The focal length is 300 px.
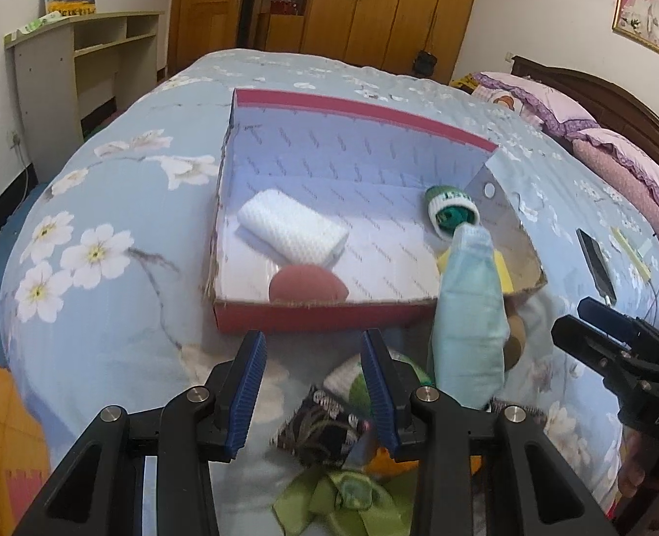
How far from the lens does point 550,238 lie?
36.3cm

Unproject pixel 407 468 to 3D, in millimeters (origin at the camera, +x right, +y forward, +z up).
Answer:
(46, 141, -115)

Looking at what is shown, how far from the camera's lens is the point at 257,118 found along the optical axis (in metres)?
0.23

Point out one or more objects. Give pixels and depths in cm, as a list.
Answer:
- pink egg-shaped sponge (307, 285): 18.3 cm
- red box (315, 320): 18.0 cm
- dark patterned pouch (320, 431): 13.8 cm
- green bow (344, 503): 13.1 cm
- white rolled cloth (293, 227): 22.5 cm

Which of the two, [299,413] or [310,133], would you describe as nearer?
[299,413]

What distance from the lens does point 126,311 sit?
0.550 feet

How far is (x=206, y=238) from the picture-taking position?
21.8 centimetres

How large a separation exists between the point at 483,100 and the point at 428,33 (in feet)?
5.38

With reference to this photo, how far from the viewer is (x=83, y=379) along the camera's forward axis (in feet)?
0.44

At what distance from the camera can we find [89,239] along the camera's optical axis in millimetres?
187

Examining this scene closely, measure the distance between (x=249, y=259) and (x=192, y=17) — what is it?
342.0 cm

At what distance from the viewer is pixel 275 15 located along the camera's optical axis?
2.08 metres

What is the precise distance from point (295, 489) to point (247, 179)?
25.8cm

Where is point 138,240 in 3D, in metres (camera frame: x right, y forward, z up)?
(-0.148, 0.199, 0.021)

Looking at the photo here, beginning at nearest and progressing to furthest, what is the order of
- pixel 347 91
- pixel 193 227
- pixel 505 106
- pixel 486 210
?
pixel 193 227 → pixel 486 210 → pixel 347 91 → pixel 505 106

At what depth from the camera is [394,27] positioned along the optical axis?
215.2 centimetres

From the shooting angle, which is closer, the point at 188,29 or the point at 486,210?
the point at 486,210

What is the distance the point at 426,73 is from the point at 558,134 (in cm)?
199.0
